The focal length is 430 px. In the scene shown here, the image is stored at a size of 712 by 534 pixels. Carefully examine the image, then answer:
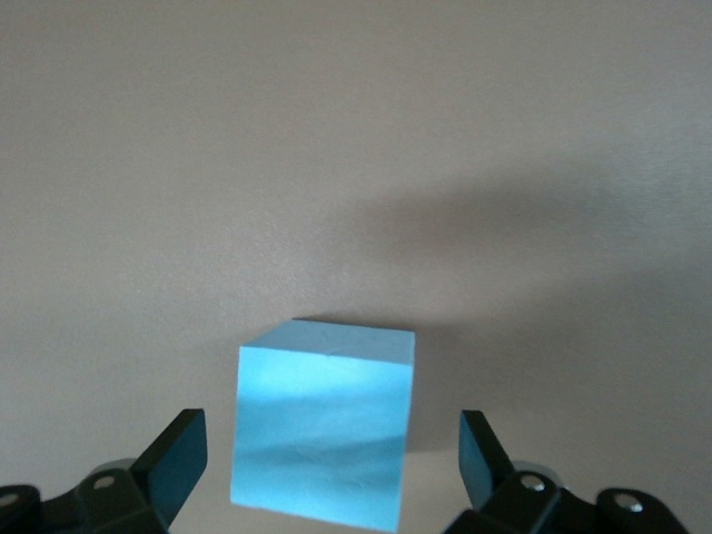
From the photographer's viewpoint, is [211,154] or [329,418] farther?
[211,154]

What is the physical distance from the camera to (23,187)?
22.6 cm

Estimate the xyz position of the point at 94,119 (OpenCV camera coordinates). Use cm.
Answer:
(-13.6, -7.8, 21.9)

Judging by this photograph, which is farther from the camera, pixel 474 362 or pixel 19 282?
pixel 19 282

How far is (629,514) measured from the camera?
0.092 metres

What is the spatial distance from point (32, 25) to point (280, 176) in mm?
154

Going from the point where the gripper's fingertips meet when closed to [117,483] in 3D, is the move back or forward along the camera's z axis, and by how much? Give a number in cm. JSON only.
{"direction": "back", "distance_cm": 6.1}

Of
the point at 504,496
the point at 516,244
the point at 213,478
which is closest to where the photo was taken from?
the point at 504,496

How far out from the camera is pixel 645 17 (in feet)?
0.597

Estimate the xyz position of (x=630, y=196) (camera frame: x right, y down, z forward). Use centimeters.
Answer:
(11.8, -3.3, 18.6)

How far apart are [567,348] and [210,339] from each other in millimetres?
170

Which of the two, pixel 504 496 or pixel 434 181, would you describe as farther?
pixel 434 181

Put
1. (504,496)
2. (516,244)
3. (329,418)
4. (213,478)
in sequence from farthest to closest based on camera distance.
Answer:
(213,478)
(516,244)
(329,418)
(504,496)

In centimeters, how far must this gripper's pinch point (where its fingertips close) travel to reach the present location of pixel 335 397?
2.6

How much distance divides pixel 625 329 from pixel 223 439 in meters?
0.199

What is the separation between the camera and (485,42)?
0.191 metres

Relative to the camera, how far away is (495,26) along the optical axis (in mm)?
190

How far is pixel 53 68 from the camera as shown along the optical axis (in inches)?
8.67

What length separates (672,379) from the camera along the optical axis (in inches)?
7.40

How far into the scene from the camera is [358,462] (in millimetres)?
147

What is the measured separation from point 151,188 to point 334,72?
107mm

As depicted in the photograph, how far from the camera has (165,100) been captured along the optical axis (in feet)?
0.698

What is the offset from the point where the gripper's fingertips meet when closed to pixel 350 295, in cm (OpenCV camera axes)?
(0.6, -5.1, 4.1)

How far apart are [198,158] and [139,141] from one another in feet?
0.109

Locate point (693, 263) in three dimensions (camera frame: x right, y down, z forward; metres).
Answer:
(0.144, -0.004, 0.184)

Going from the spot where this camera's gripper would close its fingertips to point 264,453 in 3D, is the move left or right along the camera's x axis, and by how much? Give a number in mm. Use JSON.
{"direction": "left", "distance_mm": 23}

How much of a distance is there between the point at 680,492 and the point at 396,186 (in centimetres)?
18.6
